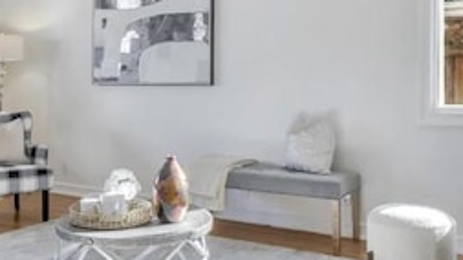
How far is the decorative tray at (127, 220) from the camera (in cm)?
260.5
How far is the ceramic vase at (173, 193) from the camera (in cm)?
270.7
